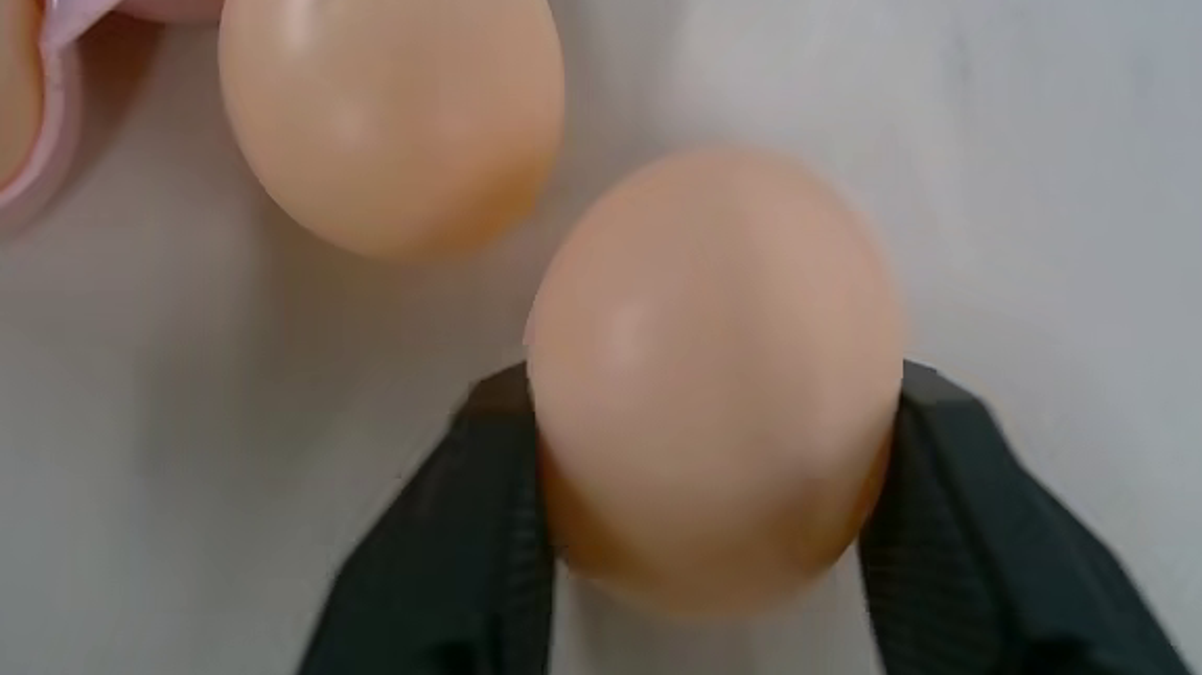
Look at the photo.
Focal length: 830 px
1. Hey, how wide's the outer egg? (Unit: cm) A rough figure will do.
I'd say 3 cm.
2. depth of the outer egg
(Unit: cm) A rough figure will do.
Roughly 7 cm.
